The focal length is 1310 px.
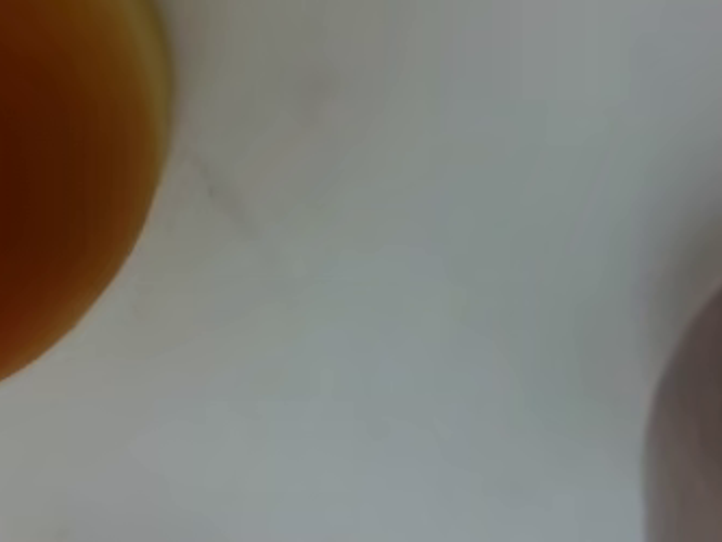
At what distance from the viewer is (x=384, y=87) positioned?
0.522 ft

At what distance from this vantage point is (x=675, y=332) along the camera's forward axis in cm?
16.9

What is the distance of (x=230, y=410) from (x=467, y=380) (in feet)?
0.109

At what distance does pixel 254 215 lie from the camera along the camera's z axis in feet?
0.555

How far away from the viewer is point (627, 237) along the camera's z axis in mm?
163

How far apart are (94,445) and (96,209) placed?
60 millimetres

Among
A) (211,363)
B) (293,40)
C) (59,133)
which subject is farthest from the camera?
(211,363)

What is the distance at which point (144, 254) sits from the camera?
0.174m

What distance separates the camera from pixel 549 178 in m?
0.161

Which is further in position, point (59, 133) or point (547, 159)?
point (547, 159)

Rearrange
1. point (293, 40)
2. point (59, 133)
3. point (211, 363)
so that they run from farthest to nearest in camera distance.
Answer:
point (211, 363), point (293, 40), point (59, 133)

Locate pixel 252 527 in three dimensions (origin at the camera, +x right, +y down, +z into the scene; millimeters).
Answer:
(-16, 37, 192)

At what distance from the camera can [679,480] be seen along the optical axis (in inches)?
6.94

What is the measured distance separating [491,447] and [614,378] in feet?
0.067

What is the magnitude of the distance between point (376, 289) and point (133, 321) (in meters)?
0.033

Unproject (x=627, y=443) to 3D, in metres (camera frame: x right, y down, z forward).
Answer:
(0.036, 0.024, 0.177)

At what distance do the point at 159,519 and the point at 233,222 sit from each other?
5.0cm

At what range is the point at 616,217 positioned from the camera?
0.533ft

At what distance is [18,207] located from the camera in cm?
13.2

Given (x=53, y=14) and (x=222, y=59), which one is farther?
(x=222, y=59)

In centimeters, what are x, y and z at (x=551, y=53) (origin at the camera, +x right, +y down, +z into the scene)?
(2.2, -2.5, 15.4)

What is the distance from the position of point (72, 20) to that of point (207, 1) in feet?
0.076

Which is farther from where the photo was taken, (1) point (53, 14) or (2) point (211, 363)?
(2) point (211, 363)
